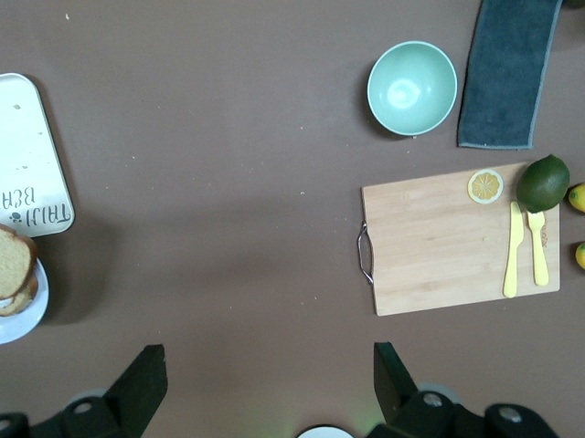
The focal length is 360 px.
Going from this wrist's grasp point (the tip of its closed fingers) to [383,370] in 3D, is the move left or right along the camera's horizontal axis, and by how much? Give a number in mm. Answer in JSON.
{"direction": "right", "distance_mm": 44}

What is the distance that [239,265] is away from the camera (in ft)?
2.073

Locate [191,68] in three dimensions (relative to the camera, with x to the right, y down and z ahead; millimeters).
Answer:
(-167, -245, 569)

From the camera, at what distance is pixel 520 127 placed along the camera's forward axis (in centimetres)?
57.8

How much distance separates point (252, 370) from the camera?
0.672 meters

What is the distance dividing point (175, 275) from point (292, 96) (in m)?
0.372

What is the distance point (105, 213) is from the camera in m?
0.616

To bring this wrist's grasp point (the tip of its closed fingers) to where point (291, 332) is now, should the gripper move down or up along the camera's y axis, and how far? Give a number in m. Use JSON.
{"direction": "down", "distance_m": 0.149}

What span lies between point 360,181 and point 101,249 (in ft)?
1.550

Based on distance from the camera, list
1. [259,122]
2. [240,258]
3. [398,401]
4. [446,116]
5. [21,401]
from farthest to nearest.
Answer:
[21,401]
[240,258]
[259,122]
[446,116]
[398,401]

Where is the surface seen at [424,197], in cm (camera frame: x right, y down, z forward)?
(21.9, -3.9, 59.6)

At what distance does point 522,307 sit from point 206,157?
2.061ft

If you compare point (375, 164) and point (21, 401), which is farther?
point (21, 401)

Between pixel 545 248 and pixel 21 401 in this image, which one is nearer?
pixel 545 248

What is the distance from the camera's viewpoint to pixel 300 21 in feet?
1.816

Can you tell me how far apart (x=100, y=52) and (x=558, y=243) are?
834mm

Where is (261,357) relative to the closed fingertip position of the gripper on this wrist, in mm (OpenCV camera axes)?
(-51, 199, 503)

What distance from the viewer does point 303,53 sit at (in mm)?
563

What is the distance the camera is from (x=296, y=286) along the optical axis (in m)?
0.638

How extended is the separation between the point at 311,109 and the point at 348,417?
0.585m

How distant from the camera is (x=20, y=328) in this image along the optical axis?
0.564 meters

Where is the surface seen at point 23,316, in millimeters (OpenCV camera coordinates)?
(-436, 154, 563)

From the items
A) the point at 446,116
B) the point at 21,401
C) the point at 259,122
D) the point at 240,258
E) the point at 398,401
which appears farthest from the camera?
the point at 21,401

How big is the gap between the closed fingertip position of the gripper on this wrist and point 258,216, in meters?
0.458

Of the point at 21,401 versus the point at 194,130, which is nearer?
the point at 194,130

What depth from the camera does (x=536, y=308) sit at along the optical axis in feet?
2.109

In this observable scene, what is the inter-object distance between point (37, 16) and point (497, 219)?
82.0 centimetres
